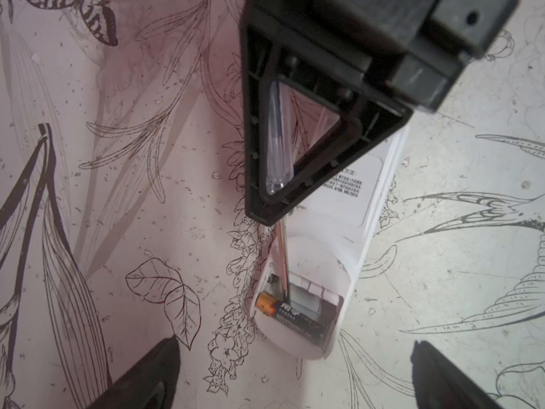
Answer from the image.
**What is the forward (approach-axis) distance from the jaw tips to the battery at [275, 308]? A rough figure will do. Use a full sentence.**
The battery at [275, 308] lies ahead of the gripper tips, along the gripper axis, by 6 cm.

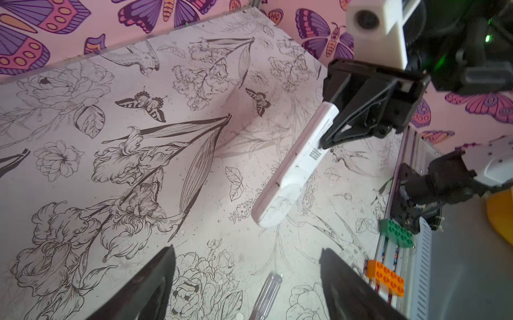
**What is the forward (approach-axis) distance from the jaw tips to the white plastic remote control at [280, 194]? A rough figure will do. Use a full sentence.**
The white plastic remote control at [280, 194] lies ahead of the gripper tips, along the gripper axis, by 9 cm.

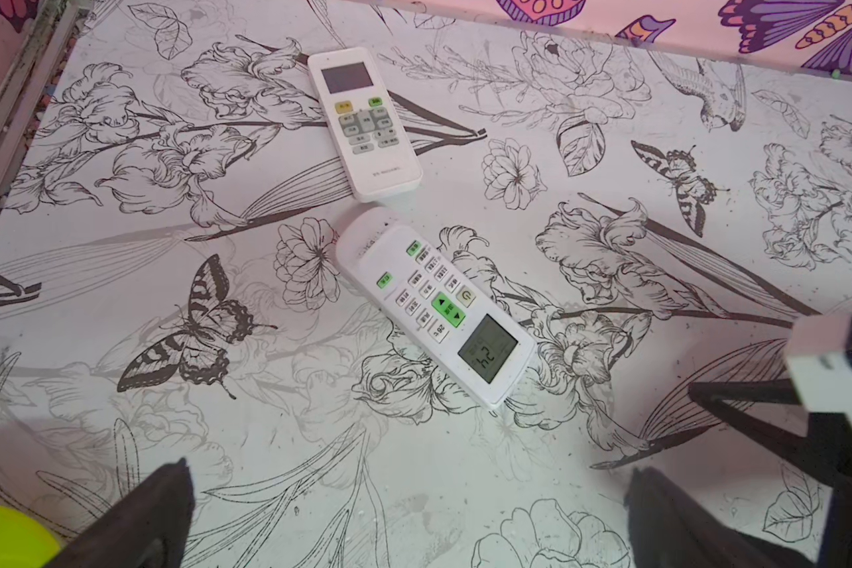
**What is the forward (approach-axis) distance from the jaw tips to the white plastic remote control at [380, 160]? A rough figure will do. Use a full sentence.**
The white plastic remote control at [380, 160] lies ahead of the gripper tips, along the gripper axis, by 26 cm.

